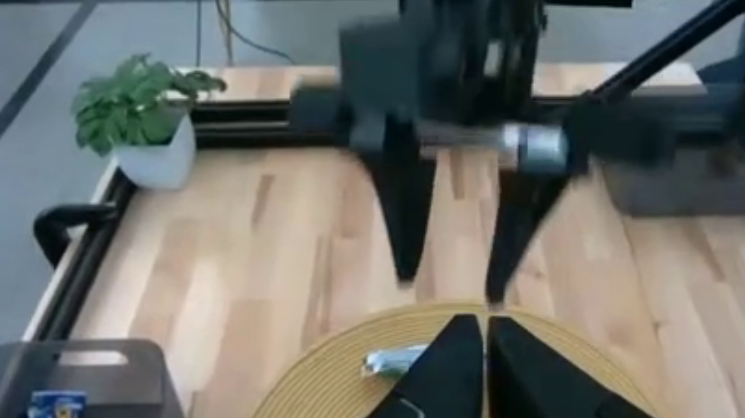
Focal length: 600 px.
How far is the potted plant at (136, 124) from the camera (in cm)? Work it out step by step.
Actual size ≈ 11.7 cm
Opposite edges: (120, 167), (161, 64)
Size in the image = √((161 - 120)² + (167 - 64)²) = 111 px
Depth = focal length · actual size / size in the image = 600 · 11.7 / 111 = 63.2 cm
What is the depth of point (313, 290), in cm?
58.0
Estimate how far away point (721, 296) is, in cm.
57.9
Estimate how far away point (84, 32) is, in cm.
255.7
